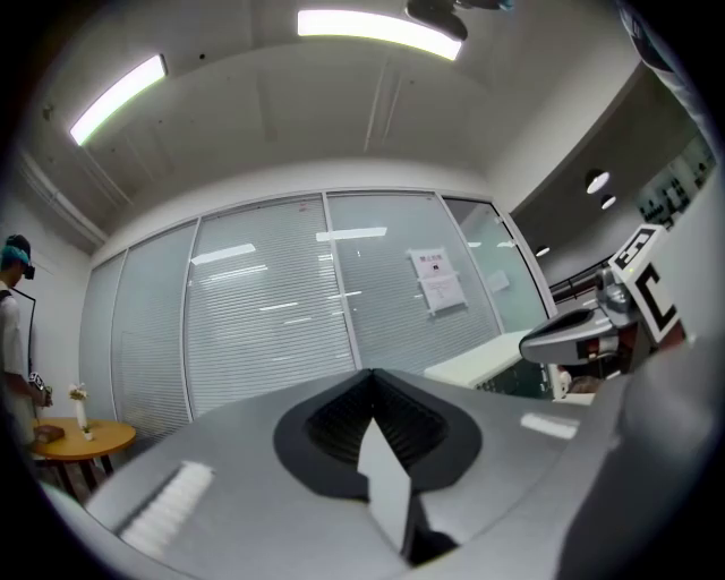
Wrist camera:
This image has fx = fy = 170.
depth from camera for the oven at (494, 363)
Measure in centimetres.
35.5 centimeters
The point at (378, 230) is it farther from camera than the point at (255, 370)?
yes
Depth of the point at (257, 220) from the viewer (centimetres)?
109.1 centimeters
How much distance separates the camera from the point at (511, 211) (centimetres)?
159.5 centimeters
